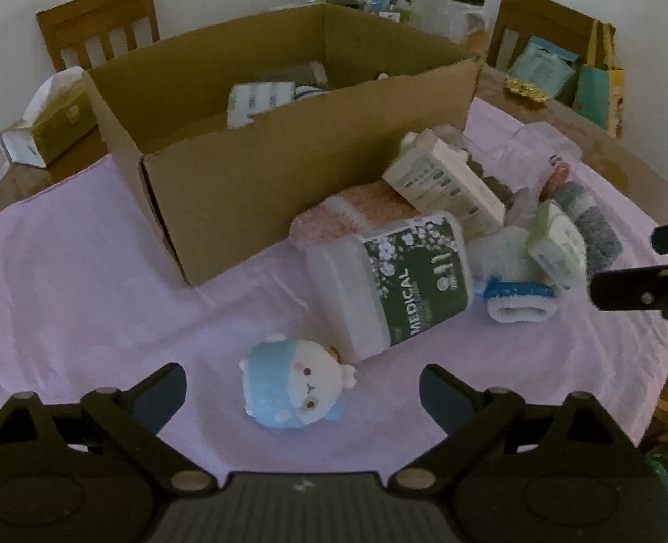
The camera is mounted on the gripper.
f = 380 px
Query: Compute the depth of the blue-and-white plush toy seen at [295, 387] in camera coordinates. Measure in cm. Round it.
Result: The camera is 16 cm from the blue-and-white plush toy seen at [295, 387].
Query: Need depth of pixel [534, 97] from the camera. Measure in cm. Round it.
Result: 46 cm.
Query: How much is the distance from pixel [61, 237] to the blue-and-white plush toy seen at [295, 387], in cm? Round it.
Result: 25 cm
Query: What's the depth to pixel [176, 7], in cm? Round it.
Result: Estimated at 99 cm.
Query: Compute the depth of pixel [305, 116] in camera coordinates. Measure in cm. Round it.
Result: Around 20 cm.
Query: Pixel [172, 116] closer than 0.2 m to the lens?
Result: No.
